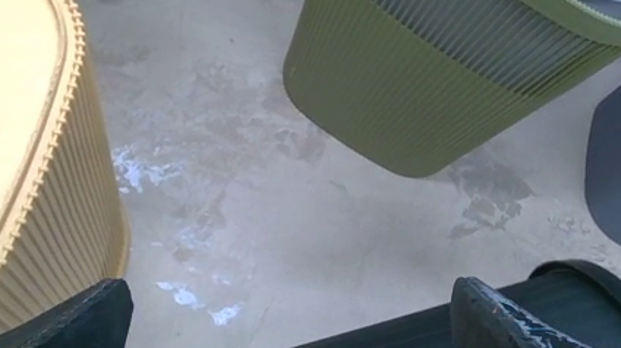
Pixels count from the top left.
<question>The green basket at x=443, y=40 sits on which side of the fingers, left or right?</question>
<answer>right</answer>
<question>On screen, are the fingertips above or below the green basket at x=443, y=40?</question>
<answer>below</answer>
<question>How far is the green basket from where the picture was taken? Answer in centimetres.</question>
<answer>43.3 cm</answer>
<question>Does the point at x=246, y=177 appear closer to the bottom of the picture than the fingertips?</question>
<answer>no</answer>
